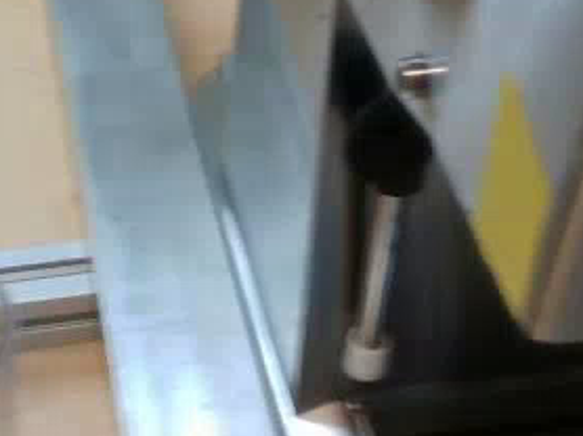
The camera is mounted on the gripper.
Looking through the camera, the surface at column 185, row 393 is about 0.43 metres away.
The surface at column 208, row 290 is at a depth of 0.46 metres.
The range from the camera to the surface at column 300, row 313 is 0.39 metres.
